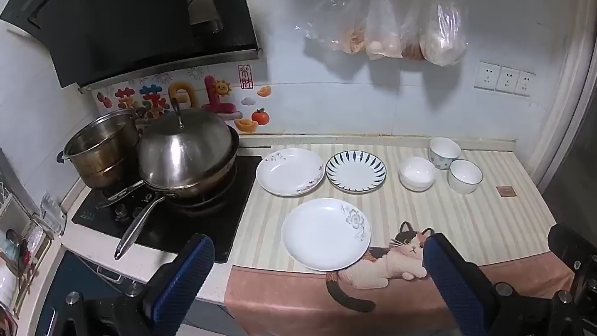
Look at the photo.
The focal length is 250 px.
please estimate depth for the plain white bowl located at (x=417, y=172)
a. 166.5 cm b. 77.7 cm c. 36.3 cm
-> b.
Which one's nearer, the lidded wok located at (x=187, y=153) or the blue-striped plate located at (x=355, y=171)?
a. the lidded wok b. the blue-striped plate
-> a.
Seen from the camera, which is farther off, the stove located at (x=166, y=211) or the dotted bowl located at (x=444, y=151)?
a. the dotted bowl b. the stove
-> a.
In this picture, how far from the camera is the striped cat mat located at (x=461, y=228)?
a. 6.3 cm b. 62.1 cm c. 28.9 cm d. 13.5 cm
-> b.
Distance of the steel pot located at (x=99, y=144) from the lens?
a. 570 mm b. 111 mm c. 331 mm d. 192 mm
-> a.
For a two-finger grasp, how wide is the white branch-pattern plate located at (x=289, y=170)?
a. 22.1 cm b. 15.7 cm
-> a.
